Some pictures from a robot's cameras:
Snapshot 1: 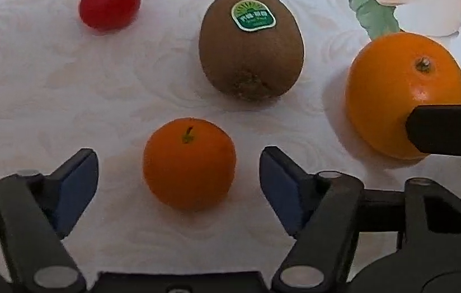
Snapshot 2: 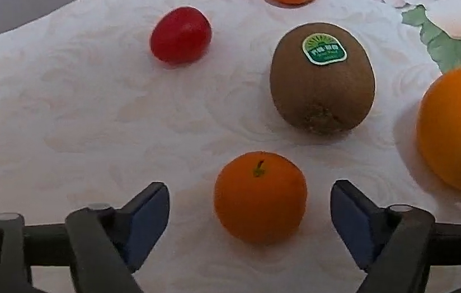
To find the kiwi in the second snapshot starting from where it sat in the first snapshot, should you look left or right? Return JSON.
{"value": "right"}
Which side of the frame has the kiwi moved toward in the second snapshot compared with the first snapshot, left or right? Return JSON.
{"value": "right"}
